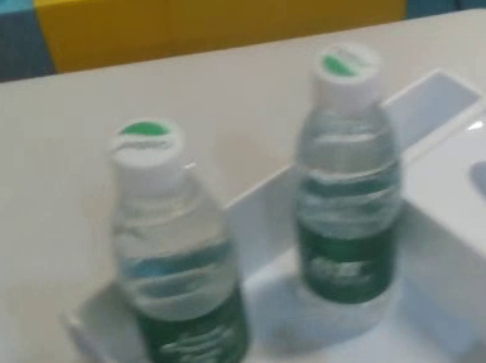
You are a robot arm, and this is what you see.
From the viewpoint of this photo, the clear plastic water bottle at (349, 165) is 37.9 cm away.
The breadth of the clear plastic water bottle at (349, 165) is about 5.3 cm.
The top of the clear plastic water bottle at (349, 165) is 18.8 cm above the table.
